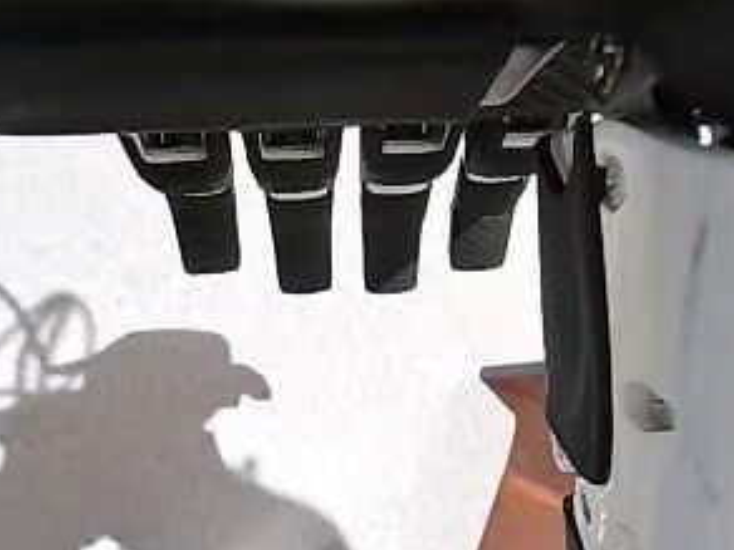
Operator: Give the depth of the surface at (348, 415) relative to the camera. (in centimetres) Just the number.
Robot: 51.3
Operator: Quick one: depth of the surface at (33, 159) (centimetres)? Just the number.
Robot: 49.3
Operator: Could you tell me how far apart the surface at (172, 388) and the surface at (348, 415) really are (centimetres)? Just the number.
Robot: 11.2
Operator: Work out how far the surface at (164, 315) is from the camera's viewpoint. (in centimetres) Just the number.
Robot: 49.3
Operator: Find the depth of the surface at (94, 393). (in centimetres) Just the number.
Robot: 46.6
Operator: How far away does the surface at (172, 388) sit from the point where this was shot (centimetres)? Just the number.
Robot: 48.3
Operator: Distance, the surface at (483, 548) to the surface at (33, 159) (centimetres)? Just the number.
Robot: 37.4
Operator: Depth of the surface at (277, 390) from the viewer (centimetres)? Just the number.
Robot: 50.3
